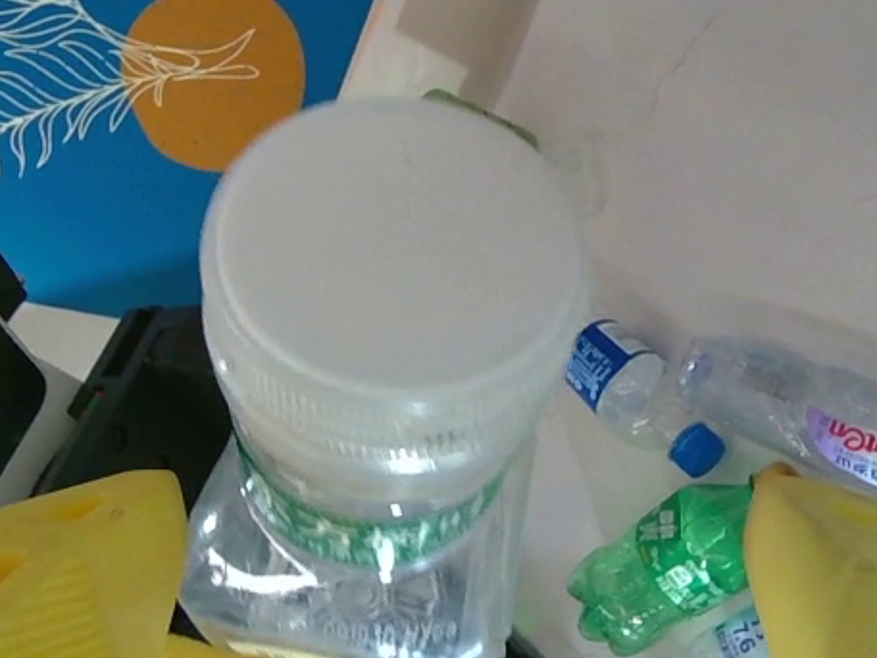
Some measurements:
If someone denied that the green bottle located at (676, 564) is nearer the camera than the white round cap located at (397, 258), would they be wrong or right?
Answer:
right
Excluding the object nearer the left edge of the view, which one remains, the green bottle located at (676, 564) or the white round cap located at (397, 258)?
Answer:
the green bottle
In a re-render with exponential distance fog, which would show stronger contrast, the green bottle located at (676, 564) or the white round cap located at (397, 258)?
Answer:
the white round cap
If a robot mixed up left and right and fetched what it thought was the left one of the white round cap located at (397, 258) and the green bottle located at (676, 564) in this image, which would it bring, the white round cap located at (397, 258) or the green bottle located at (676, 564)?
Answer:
the green bottle
